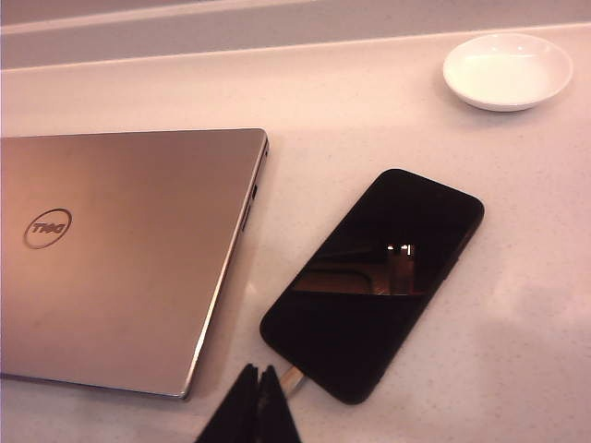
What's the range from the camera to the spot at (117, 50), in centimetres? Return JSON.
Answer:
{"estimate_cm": 52.5}
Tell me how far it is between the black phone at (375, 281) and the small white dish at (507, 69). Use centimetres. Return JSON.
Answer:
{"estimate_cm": 24.8}
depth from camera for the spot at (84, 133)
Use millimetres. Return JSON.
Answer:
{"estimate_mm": 452}
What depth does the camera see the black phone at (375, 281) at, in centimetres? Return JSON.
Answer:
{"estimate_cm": 27.0}
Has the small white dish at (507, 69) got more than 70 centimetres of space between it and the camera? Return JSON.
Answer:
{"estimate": false}
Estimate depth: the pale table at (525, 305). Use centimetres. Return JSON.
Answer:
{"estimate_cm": 25.5}
